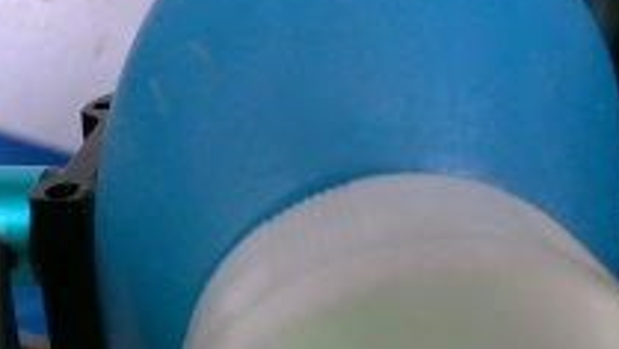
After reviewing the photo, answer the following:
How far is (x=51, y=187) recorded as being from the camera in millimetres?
97

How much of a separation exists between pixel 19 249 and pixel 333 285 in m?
0.059

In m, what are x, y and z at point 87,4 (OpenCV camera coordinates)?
(-0.121, -0.093, 0.338)

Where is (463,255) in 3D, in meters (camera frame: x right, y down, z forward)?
(0.014, 0.008, 0.062)

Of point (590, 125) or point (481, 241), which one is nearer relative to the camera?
point (481, 241)

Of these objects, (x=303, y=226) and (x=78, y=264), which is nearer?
(x=303, y=226)

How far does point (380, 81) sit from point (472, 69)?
0.012 metres

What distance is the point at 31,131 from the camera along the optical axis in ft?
1.183

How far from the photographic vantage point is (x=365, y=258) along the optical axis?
6.3cm

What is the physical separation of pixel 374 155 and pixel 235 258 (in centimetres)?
2.0

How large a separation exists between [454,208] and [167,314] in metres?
0.039

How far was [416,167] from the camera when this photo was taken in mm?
78

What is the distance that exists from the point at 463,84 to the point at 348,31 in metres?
0.016

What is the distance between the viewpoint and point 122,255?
0.284 ft

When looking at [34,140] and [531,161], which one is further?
[34,140]

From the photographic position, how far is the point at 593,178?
89mm

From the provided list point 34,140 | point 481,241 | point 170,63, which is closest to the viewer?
point 481,241

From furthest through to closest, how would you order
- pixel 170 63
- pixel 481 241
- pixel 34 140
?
pixel 34 140 → pixel 170 63 → pixel 481 241

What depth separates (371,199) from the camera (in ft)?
0.238

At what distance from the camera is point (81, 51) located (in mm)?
347

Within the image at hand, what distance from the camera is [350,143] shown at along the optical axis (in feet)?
0.256

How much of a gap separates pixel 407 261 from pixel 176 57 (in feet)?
0.142

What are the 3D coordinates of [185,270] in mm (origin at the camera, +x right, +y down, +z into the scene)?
(-16, 12, 81)
